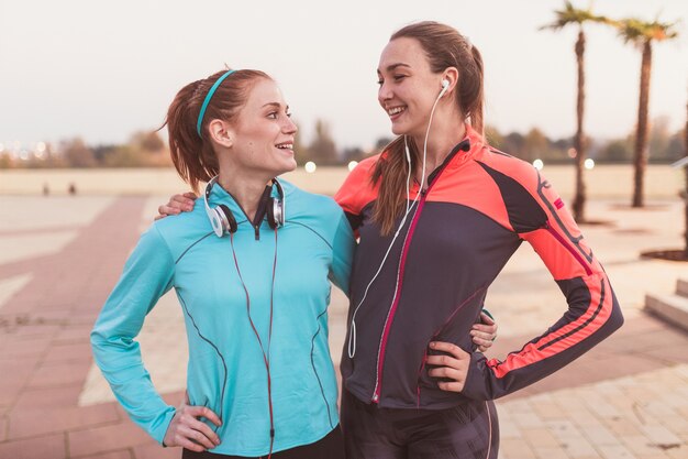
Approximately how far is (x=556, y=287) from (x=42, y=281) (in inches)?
311

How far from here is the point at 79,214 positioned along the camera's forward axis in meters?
21.8

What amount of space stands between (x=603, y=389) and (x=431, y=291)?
361cm

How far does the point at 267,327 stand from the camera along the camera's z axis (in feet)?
5.62

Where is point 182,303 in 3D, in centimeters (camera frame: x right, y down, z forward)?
(-49, 22, 178)

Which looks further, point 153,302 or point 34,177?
point 34,177

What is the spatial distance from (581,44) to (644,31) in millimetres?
1767

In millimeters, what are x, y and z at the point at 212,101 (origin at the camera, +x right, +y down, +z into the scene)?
(-424, -411, 1884)

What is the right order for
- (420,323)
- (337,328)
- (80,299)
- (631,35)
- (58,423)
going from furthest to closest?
1. (631,35)
2. (80,299)
3. (337,328)
4. (58,423)
5. (420,323)

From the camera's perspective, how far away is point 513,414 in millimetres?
4188

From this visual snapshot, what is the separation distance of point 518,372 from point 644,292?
713 cm

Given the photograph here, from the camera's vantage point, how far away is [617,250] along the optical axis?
38.8 ft

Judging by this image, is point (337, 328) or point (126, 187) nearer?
point (337, 328)

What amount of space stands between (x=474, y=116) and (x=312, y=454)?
123 cm

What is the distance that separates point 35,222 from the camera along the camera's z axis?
18.7 meters

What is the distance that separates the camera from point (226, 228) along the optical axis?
1.74 meters

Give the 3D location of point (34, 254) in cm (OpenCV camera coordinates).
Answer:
(-629, 51, 1188)

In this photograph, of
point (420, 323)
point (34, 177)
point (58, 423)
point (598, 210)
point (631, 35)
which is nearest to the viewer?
point (420, 323)

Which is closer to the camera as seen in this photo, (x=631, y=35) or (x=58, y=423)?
(x=58, y=423)

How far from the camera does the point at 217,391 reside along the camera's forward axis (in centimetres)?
174

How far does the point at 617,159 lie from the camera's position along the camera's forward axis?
33750mm

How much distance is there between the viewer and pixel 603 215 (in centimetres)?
1995

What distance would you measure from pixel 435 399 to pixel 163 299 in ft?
22.6
